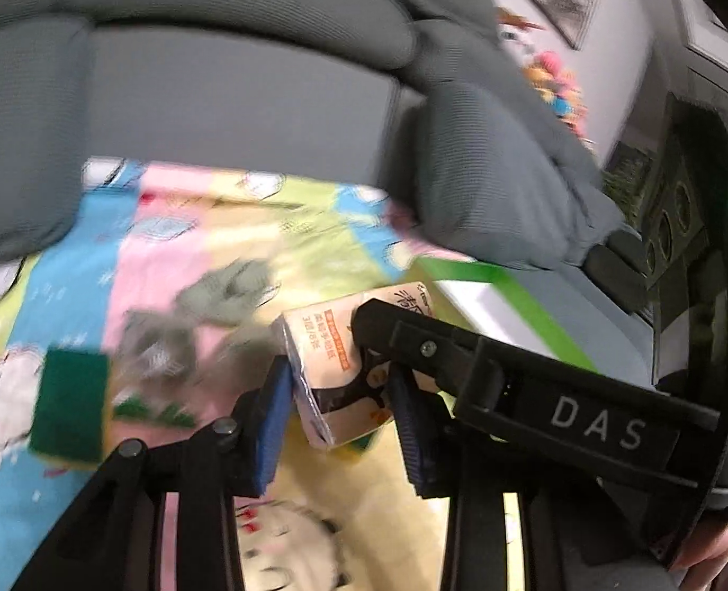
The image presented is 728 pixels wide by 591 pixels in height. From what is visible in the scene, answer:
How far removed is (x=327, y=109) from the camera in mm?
559

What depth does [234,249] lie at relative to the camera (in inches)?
16.18

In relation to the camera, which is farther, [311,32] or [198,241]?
[311,32]

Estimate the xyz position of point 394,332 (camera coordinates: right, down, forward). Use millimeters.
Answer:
(9, 11, 96)

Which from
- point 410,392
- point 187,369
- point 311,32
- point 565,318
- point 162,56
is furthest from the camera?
point 565,318

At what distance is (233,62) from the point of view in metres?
0.424

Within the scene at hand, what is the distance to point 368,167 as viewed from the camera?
2.189ft

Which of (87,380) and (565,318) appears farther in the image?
(565,318)

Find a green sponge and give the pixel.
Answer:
[71, 403]

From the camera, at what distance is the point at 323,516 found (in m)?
0.188

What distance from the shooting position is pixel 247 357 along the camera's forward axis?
0.218m

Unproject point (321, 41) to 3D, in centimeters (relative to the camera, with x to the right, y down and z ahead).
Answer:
(-7.2, -46.9, 46.0)

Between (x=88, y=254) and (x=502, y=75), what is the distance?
3.179 ft

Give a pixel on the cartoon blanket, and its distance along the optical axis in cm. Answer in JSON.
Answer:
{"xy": [185, 234], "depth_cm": 39.3}

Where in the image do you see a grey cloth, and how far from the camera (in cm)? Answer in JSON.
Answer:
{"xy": [227, 287], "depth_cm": 31.1}

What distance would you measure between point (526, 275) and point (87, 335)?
34.26 inches

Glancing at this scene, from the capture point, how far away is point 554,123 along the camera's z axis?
87.3 cm

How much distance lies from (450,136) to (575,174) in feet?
2.586

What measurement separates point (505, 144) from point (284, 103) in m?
0.438

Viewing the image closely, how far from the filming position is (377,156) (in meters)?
0.668
